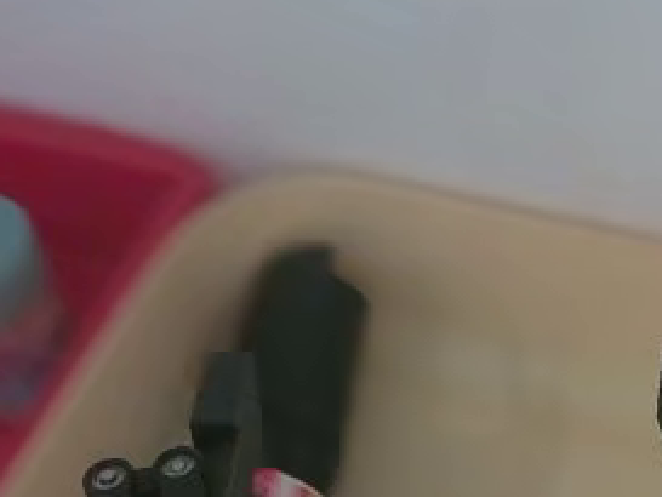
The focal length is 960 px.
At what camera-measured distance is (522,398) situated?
366 mm

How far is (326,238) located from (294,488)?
0.095m

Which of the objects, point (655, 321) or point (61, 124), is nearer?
point (655, 321)

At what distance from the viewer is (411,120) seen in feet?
1.093

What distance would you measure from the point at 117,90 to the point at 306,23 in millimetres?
100

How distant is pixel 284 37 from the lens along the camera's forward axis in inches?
12.96

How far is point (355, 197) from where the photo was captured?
1.137 feet

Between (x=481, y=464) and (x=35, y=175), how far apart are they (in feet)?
0.691

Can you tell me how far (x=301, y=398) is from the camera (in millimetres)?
325

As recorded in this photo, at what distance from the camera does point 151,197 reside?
382 millimetres

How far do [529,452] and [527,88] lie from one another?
0.138 meters

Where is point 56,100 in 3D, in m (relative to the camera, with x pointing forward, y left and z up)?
(0.400, 0.111, 0.061)

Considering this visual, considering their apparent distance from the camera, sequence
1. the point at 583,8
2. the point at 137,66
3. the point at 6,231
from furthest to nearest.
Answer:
the point at 137,66 > the point at 6,231 > the point at 583,8

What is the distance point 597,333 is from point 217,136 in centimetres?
16.5

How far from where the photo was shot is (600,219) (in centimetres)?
32.6

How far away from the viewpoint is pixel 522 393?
36.7cm

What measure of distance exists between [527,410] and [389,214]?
94mm

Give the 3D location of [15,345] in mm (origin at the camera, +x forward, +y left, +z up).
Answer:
(342, 108, -33)

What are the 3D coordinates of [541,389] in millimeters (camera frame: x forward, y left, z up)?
(366, -82, -54)

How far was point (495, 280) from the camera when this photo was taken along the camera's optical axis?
350 mm

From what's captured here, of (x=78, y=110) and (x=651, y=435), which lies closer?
(x=651, y=435)

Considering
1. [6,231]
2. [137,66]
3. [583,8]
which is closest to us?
[583,8]
